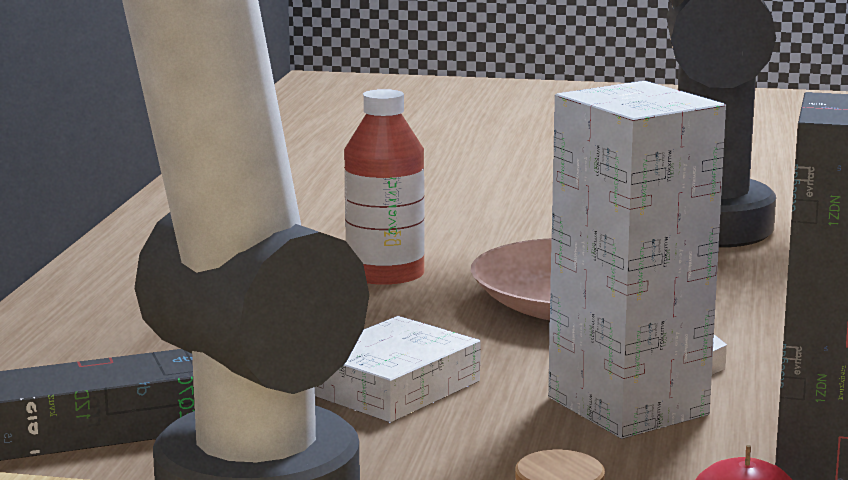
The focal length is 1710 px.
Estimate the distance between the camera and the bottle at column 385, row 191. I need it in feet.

That's 4.1 ft.

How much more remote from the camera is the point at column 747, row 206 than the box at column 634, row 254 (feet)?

By about 1.2 ft.

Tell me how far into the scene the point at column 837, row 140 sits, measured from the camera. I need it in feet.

2.8 ft.

